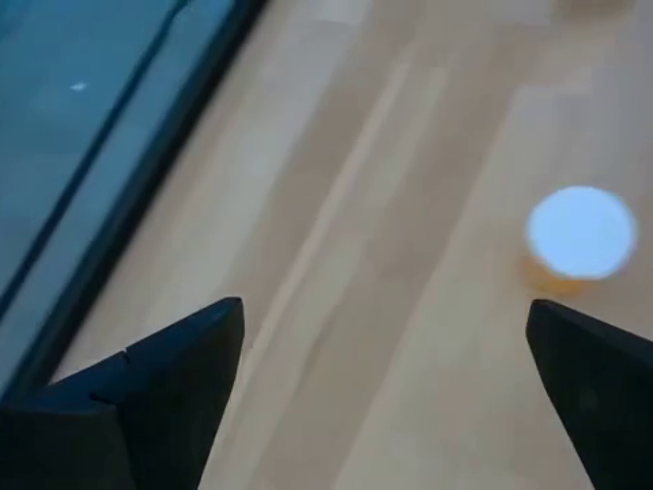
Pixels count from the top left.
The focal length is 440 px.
the bottle left/right from fingers: right by 10 centimeters
